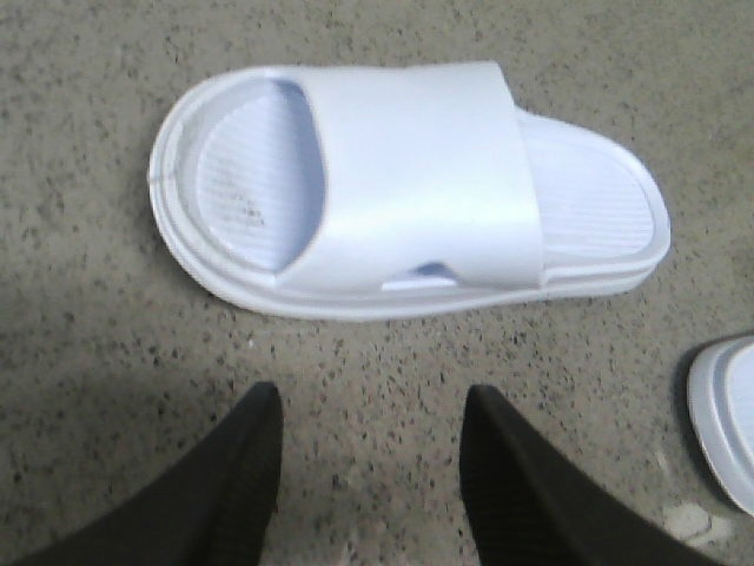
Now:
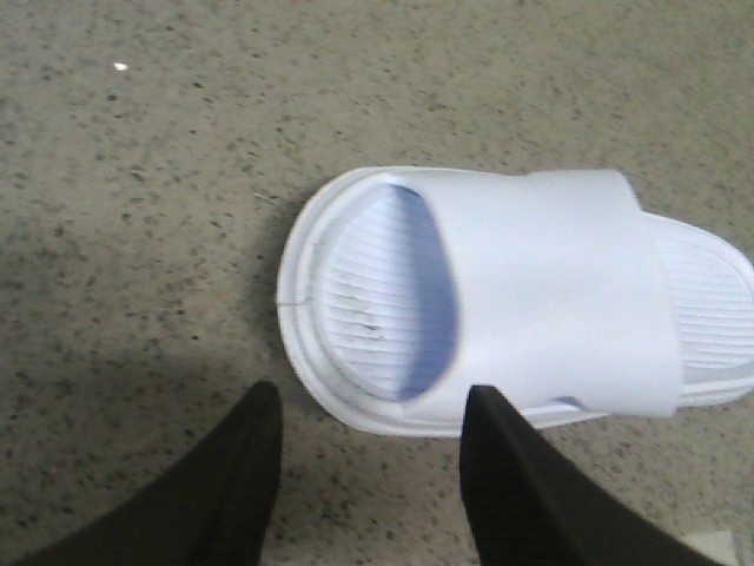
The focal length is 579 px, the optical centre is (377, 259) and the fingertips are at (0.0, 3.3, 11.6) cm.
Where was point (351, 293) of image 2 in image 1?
[230, 179]
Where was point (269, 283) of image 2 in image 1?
[146, 169]
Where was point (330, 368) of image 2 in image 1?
[198, 237]
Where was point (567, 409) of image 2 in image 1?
[444, 284]
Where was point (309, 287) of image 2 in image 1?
[177, 161]
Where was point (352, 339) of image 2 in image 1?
[229, 219]
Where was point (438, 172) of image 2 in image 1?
[320, 69]
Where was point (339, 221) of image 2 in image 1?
[216, 107]
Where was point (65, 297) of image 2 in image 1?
out of view
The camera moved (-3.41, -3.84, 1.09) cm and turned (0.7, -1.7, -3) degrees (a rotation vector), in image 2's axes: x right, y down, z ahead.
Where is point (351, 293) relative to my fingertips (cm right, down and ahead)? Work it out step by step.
In image 1: (230, 179)
Lens distortion: small
With the camera's turn undone = (230, 179) rotated by (-0.7, 1.7, 3) degrees = (253, 180)
Disparity in y = 180 - 293 = -113 px
Pixels from centre = 180 - 259 = -79 px
Depth = (focal length * move down - pixels from centre * move ahead) / disparity = (579 * (-3.84) - (-79) * 1.09) / (-113) = (-2223.36 - (-86.11)) / (-113) = -2137.25 / (-113) = 18.9 cm
Right of the camera = (x - centre x) * depth / focal length = (351 - 377) * 18.9 / 579 = -0.8 cm
Down from the camera = (y - centre y) * depth / focal length = (293 - 259) * 18.9 / 579 = 1.1 cm
From the fingertips = (right, down, depth) - fingertips = (-0.8, 1.1, 18.9) - (0.0, 3.3, 11.6) = (-0.8, -2.2, 7.3) cm
Between the fingers? no
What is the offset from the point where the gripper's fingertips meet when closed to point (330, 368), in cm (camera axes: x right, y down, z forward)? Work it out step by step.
In image 1: (198, 237)
Lens distortion: small
With the camera's turn undone = (198, 237) rotated by (-0.7, 1.7, 3) degrees = (218, 235)
Disparity in y = 235 - 368 = -133 px
Pixels from centre = 235 - 259 = -24 px
Depth = (focal length * move down - pixels from centre * move ahead) / disparity = (579 * (-3.84) - (-24) * 1.09) / (-133) = (-2223.36 - (-26.16)) / (-133) = -2197.2 / (-133) = 16.5 cm
Right of the camera = (x - centre x) * depth / focal length = (330 - 377) * 16.5 / 579 = -1.3 cm
Down from the camera = (y - centre y) * depth / focal length = (368 - 259) * 16.5 / 579 = 3.1 cm
From the fingertips = (right, down, depth) - fingertips = (-1.3, 3.1, 16.5) - (0.0, 3.3, 11.6) = (-1.3, -0.2, 4.9) cm
Between the fingers? no
